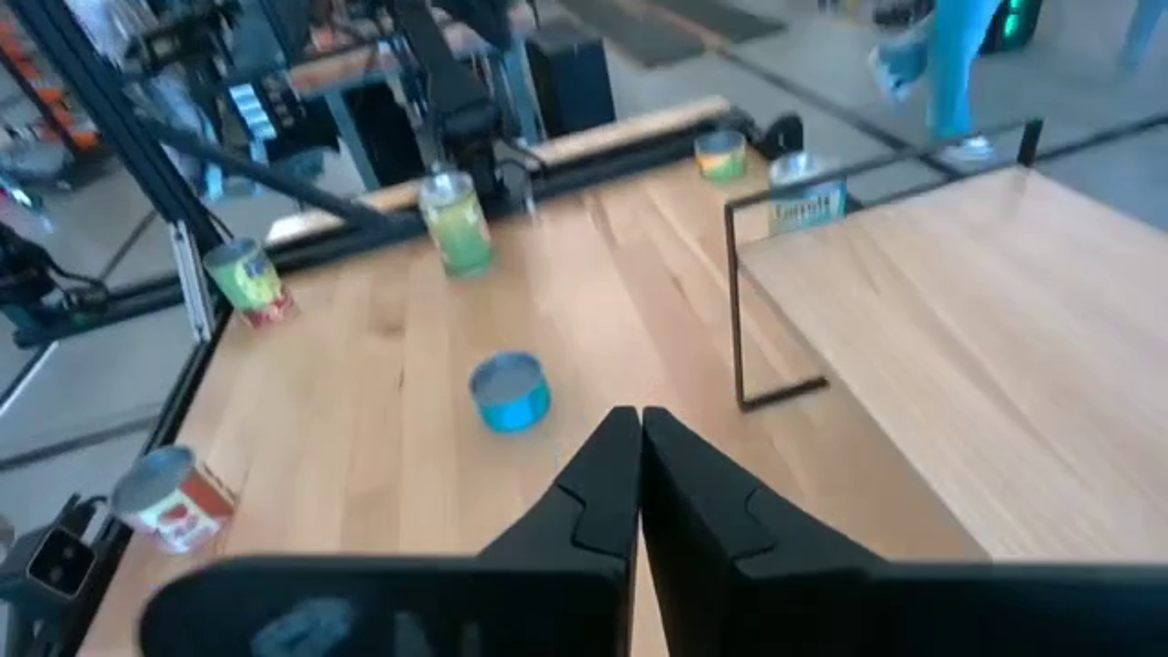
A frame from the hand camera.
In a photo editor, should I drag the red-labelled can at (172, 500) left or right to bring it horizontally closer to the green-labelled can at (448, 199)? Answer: Right
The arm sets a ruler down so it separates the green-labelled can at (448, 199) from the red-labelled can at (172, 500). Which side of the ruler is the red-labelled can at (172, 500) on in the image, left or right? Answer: Left
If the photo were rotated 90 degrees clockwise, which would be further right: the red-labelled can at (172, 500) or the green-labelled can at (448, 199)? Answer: The green-labelled can
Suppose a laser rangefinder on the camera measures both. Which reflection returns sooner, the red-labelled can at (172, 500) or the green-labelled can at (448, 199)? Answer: The red-labelled can
